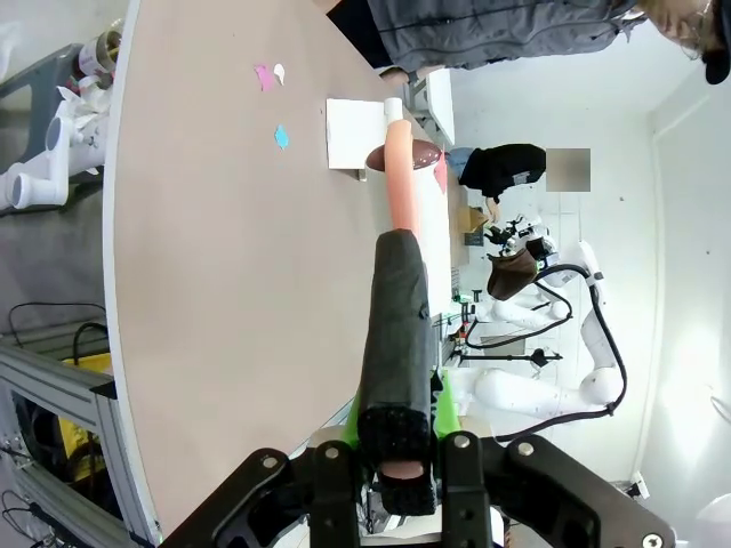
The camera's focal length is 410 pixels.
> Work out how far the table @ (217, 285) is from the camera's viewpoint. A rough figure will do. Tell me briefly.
About 0.3 metres from the camera.
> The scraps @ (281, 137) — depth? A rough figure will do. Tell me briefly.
Approximately 0.4 metres.
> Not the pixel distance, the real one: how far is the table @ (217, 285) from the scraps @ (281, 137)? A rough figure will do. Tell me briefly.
Around 0.2 metres.
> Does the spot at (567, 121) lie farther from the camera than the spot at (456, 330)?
Yes
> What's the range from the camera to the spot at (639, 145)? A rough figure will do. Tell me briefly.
The camera is 3.3 metres from the spot at (639, 145).
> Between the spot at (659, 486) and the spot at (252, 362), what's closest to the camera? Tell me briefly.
That would be the spot at (252, 362).
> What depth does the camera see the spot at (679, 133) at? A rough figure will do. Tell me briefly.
2.7 metres or so.
